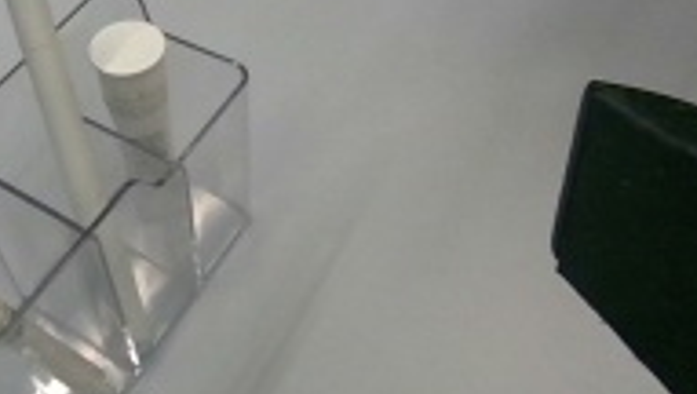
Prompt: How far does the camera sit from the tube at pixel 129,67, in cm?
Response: about 26.0 cm

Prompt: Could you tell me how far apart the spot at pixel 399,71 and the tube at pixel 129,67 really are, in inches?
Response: about 6.4 in

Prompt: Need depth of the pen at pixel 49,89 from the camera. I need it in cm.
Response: about 24.2 cm

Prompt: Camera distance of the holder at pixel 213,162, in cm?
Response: about 26.5 cm

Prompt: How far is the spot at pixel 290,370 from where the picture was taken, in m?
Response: about 0.298 m

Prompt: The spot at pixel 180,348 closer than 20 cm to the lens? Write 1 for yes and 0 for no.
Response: 0

